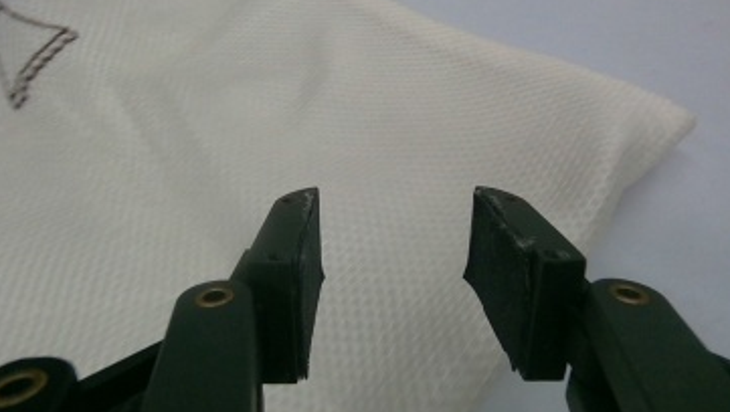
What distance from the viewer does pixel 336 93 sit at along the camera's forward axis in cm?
23.2

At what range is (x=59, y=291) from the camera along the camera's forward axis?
0.178 m

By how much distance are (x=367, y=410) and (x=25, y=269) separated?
0.510 ft

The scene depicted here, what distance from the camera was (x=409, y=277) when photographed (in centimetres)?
16.2

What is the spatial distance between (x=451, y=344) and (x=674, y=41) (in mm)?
210

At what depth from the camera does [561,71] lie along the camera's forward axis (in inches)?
8.40

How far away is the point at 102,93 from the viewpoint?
0.250m

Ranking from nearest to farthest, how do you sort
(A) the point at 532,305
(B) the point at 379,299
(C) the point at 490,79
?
(A) the point at 532,305 → (B) the point at 379,299 → (C) the point at 490,79

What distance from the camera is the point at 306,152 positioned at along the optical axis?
0.211 m

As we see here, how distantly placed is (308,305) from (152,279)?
12.1 centimetres

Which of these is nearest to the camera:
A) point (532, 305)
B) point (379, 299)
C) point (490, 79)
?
point (532, 305)

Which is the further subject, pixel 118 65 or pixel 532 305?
pixel 118 65

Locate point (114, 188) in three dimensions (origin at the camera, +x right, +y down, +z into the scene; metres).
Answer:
(-0.118, -0.008, 0.207)

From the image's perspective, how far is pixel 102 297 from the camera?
0.175 meters

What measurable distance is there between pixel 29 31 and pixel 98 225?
0.190 m

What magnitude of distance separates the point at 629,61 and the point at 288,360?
9.29 inches

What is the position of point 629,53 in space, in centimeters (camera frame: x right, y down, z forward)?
(14.0, -8.1, 22.9)

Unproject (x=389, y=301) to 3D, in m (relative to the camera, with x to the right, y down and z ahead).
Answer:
(0.009, 0.034, 0.157)

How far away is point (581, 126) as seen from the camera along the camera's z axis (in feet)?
0.635

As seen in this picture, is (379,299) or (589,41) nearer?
(379,299)

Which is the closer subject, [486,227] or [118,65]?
[486,227]

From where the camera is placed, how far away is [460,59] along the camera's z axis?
234 millimetres

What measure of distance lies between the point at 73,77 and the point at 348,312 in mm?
227
